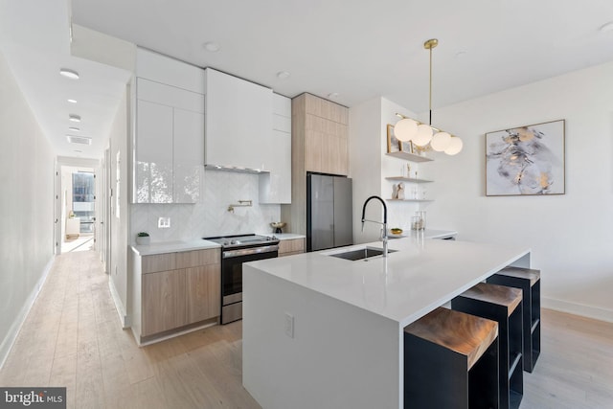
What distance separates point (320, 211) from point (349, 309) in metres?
2.64

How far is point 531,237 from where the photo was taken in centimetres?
353

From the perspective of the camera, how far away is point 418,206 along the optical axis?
4.73 meters

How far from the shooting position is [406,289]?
1.28 m

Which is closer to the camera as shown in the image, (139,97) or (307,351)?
(307,351)

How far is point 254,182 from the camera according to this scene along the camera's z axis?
3.78m

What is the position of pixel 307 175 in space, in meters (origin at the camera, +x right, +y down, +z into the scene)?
(0.02, -0.39, 3.72)

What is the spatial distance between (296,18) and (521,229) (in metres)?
3.75

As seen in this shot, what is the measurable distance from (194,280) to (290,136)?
231cm

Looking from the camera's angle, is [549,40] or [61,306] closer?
[549,40]

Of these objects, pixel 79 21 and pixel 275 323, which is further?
pixel 79 21

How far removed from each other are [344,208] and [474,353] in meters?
3.02

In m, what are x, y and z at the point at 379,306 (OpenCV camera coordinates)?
(0.29, 0.40, 1.08)

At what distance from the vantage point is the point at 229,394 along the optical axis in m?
1.83

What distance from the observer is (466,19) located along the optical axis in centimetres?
226

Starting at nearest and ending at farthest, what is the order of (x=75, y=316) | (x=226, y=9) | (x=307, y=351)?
(x=307, y=351), (x=226, y=9), (x=75, y=316)

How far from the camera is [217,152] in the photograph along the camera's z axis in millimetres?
3057

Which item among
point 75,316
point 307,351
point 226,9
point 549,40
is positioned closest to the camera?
point 307,351

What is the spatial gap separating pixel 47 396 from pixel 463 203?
16.2 feet

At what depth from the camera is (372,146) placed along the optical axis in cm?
398

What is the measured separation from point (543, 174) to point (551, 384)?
2535mm

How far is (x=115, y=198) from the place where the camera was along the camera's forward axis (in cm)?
367

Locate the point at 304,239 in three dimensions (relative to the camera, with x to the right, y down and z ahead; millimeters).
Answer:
(-32, 474, 3621)
